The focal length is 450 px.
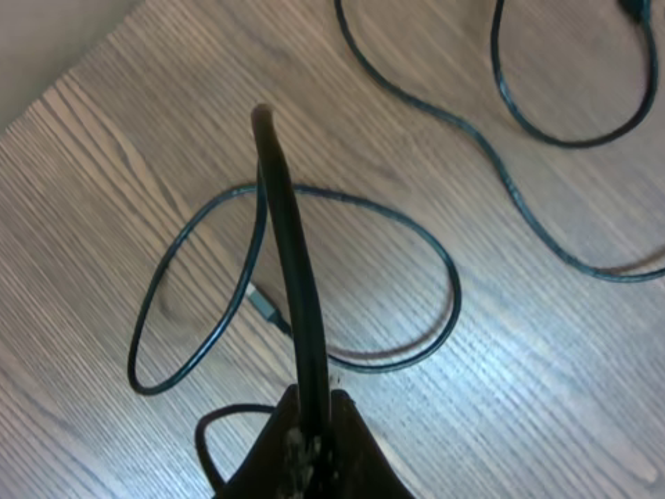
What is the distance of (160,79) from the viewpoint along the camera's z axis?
31.1cm

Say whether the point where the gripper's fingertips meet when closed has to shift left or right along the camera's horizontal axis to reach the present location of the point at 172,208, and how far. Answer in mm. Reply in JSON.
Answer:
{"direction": "left", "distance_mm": 109}

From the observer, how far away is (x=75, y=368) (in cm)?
31.3

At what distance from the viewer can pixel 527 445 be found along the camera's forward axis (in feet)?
0.992

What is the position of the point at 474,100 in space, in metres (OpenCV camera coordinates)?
(0.095, -0.100, 0.304)

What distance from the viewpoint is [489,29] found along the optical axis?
0.303 meters

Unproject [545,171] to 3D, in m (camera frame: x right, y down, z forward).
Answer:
(0.142, -0.052, 0.302)

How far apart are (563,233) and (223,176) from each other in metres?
0.233

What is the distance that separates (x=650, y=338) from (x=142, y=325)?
0.343 meters

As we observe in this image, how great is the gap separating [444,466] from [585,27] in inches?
12.19

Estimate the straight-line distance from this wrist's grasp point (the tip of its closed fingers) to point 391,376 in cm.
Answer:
22.1

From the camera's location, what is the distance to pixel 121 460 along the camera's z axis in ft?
1.021

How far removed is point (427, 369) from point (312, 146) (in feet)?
0.559

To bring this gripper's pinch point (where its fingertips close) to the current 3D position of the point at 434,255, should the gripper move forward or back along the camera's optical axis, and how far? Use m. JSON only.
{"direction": "forward", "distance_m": 0.209}

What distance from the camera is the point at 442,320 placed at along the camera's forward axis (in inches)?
11.99

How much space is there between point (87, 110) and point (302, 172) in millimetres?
160

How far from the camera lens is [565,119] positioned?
0.988 feet

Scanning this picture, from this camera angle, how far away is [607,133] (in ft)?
0.984

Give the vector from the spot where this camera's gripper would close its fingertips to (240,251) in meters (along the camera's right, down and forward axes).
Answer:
(-0.061, -0.033, 0.214)

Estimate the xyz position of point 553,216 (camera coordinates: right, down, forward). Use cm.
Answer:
(14.7, -2.2, 30.2)

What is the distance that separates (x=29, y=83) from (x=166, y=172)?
0.363 ft

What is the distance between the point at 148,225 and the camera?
0.312 m
